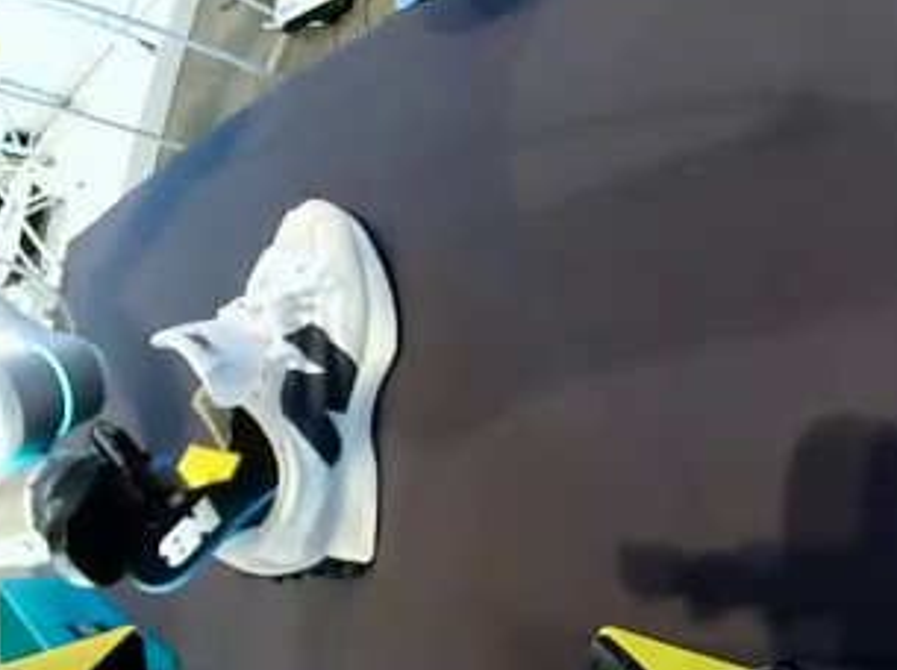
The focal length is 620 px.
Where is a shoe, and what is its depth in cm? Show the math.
Position in the image: (295, 354)
Edges: (256, 267), (349, 561)
Size in pixels = sqrt((349 - 256)**2 + (561 - 267)**2) = 308 px
Actual size ~ 22.3 cm
Depth = focal length * actual size / size in pixels = 620 * 22.3 / 308 = 44.9 cm
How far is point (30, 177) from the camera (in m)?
3.941
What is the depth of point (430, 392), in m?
0.428
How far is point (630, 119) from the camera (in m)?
0.337
